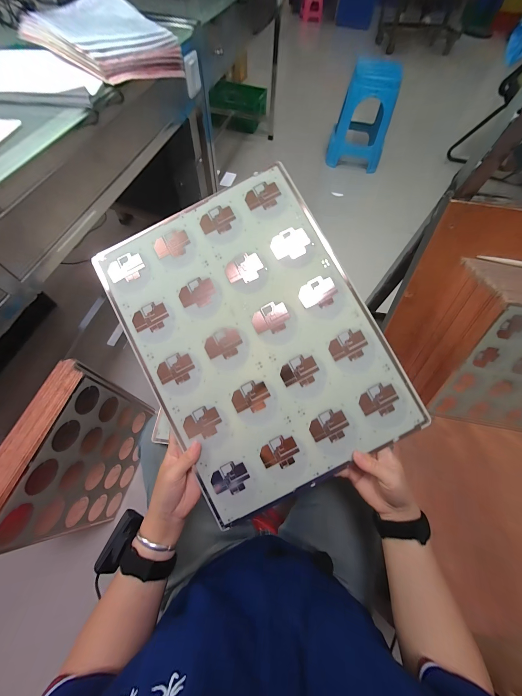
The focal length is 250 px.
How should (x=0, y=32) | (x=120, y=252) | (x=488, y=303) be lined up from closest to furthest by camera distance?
(x=120, y=252) < (x=488, y=303) < (x=0, y=32)

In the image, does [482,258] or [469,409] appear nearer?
[482,258]

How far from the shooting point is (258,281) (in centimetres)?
36.8

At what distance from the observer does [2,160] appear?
377 mm

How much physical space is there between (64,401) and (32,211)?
35.6cm

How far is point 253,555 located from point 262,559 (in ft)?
0.062

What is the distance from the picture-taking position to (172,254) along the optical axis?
1.241 feet

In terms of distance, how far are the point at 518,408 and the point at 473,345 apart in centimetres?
24.8

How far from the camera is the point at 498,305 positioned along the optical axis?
480mm

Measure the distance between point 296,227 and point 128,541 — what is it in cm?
50.3

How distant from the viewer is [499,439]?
63.6 centimetres

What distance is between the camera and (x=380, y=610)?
0.417 meters

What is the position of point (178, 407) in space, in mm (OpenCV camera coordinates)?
(-121, 86, 357)

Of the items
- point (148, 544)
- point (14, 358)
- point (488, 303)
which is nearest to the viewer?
point (148, 544)

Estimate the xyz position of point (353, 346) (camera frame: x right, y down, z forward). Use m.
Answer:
(0.134, -0.002, 0.354)

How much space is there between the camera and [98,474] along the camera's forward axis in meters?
0.639

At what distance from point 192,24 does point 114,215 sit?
2.730 feet

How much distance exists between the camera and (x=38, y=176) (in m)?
0.419

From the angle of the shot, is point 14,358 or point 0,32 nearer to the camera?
point 0,32

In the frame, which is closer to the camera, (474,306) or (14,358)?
(474,306)

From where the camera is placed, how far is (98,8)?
23.72 inches

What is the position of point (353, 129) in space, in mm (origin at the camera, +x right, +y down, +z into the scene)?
(657, -1554, 1742)

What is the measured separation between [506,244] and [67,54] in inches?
40.04
